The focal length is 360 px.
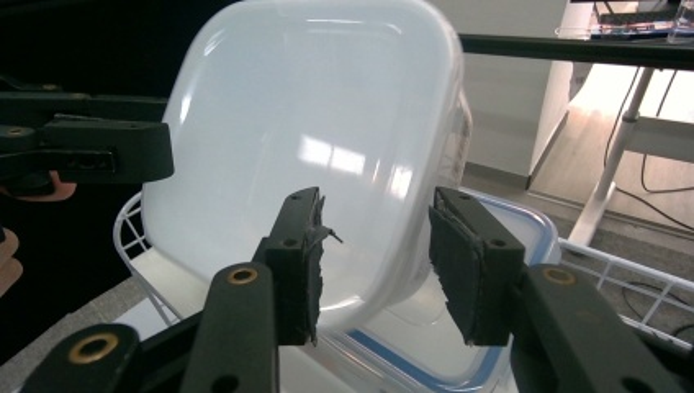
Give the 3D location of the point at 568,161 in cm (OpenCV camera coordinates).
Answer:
(110.7, -17.9, 174.9)

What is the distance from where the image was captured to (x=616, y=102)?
2180mm

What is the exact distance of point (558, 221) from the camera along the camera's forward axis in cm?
143.4

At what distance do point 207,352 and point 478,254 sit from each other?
5.2cm

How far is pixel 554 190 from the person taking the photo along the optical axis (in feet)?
5.20

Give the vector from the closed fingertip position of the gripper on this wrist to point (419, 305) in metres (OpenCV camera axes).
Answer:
(0.024, 0.040, 0.045)

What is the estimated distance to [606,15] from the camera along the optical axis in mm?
1086

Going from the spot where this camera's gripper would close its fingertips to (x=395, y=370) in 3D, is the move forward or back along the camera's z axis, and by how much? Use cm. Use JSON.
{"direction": "forward", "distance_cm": 2.7}

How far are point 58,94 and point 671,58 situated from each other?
992 millimetres

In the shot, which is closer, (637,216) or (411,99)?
(411,99)

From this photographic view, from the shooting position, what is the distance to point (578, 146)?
184.4 centimetres

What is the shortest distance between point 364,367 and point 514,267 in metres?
0.10

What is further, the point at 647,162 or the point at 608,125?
the point at 608,125

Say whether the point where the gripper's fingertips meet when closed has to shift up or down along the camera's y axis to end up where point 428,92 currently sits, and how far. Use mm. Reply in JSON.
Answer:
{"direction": "up", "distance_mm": 42}

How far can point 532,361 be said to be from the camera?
0.06 metres

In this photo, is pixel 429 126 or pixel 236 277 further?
pixel 429 126

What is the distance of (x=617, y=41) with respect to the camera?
74.8 centimetres

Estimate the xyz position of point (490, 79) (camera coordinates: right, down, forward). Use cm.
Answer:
(58.9, -48.0, 143.9)

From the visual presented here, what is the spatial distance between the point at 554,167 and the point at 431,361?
73.48 inches

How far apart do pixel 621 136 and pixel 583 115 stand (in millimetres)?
931

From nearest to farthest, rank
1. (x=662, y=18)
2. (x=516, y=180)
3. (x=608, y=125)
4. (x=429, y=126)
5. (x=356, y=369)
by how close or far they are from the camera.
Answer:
(x=429, y=126) < (x=356, y=369) < (x=662, y=18) < (x=516, y=180) < (x=608, y=125)

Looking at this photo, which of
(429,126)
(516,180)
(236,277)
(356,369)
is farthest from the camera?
(516,180)

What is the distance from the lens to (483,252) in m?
0.07

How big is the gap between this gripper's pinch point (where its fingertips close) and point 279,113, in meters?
0.08

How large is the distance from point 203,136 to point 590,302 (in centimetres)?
16.5

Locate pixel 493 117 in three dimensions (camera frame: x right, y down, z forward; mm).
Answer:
(637, -346, 1524)

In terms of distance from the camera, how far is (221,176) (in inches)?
6.70
